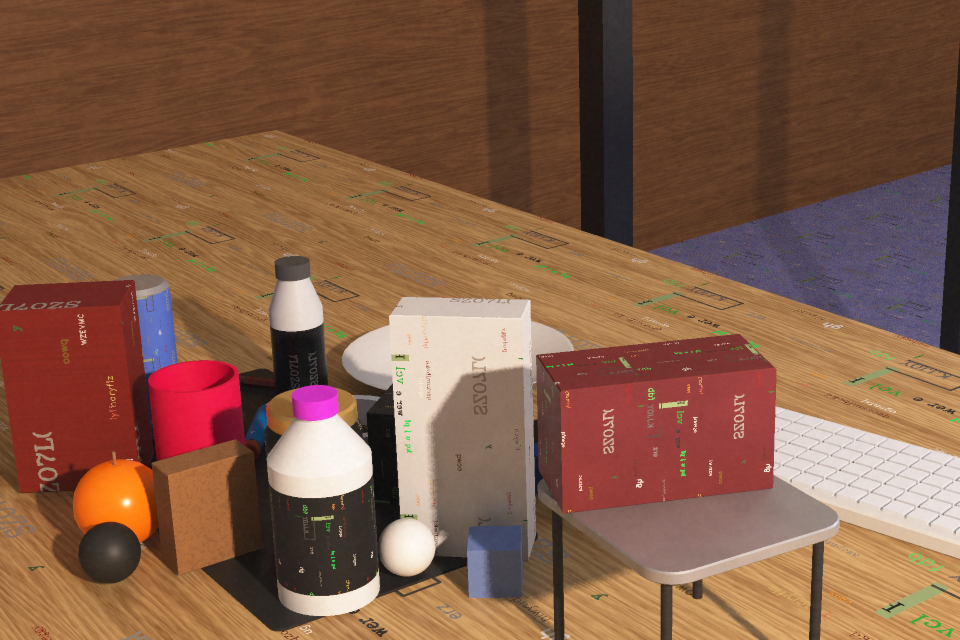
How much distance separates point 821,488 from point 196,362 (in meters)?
0.485

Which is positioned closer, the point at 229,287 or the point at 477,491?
the point at 477,491

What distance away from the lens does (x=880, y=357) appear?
1468 mm

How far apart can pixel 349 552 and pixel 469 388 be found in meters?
0.137

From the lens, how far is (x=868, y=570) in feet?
3.578

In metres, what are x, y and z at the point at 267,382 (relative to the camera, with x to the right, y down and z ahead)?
(-0.192, 0.057, 1.436)

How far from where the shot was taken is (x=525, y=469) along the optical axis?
42.95 inches

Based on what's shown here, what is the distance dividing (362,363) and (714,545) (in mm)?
612

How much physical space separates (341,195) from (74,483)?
0.898 m

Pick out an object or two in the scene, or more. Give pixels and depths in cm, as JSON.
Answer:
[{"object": "block", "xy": [495, 562], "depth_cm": 106.4}]

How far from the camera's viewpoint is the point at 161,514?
111.5 cm

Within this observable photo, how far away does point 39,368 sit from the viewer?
1.215 m

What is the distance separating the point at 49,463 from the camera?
1242 mm

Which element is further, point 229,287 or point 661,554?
point 229,287

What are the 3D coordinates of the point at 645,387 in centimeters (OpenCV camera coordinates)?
(9.6, 3.9, 92.5)

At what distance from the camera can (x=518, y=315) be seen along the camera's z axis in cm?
106.1

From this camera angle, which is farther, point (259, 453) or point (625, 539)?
point (259, 453)

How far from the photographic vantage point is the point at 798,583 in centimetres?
107.7
